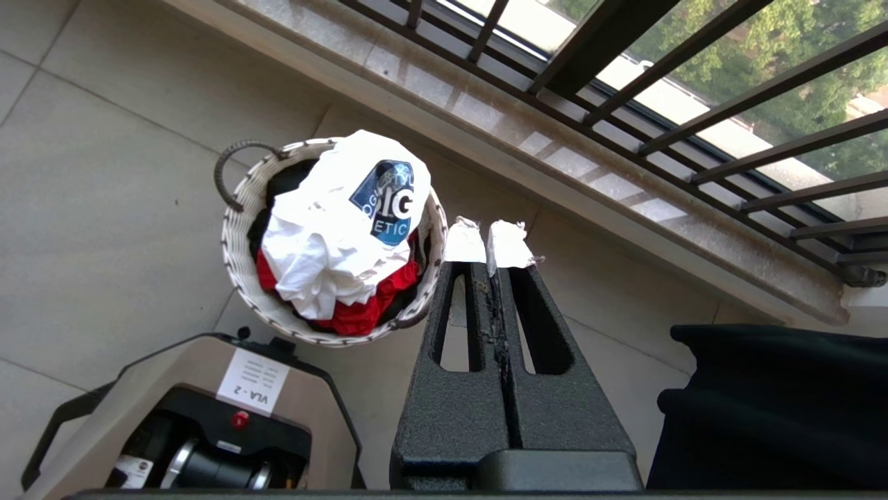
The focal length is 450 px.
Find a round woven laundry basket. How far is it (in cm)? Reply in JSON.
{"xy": [245, 202], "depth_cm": 80.6}
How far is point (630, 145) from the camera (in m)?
0.93
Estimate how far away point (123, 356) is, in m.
1.06
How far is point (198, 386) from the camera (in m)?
0.83
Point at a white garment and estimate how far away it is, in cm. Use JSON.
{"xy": [343, 221], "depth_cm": 67.8}
